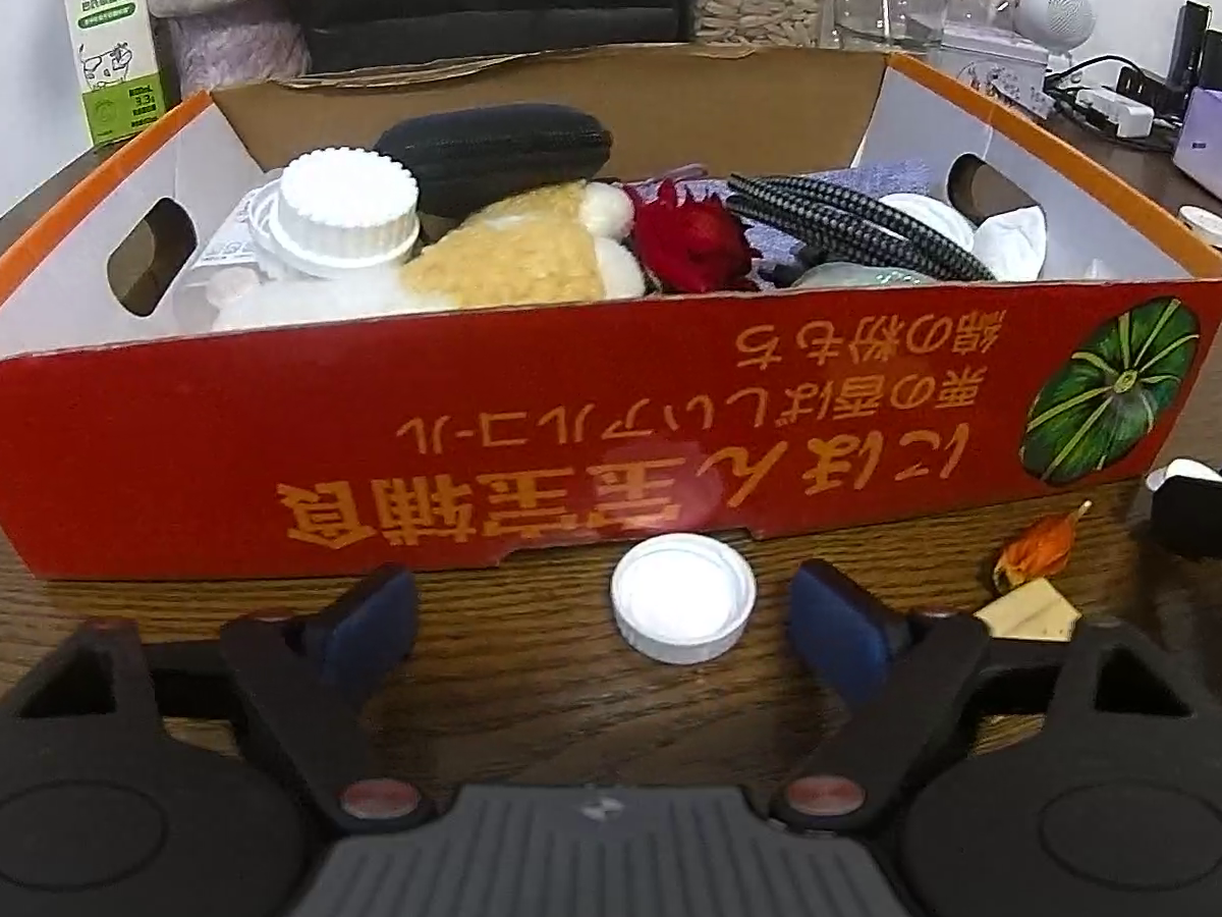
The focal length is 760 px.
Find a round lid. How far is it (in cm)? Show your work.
Pixel: (681, 591)
Endpoints: (611, 598), (755, 598)
Span in pixels = 755 - 611 = 144 px
True span ≈ 3.1 cm
Distance from the camera = focal length × true span / span in pixels = 760 × 3.1 / 144 = 16.4 cm
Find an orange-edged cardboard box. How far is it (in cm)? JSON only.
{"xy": [127, 448], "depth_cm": 13.7}
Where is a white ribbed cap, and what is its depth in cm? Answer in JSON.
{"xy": [347, 205], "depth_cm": 18.4}
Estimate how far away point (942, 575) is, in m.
0.170
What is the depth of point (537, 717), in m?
0.145
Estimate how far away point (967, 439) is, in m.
0.166
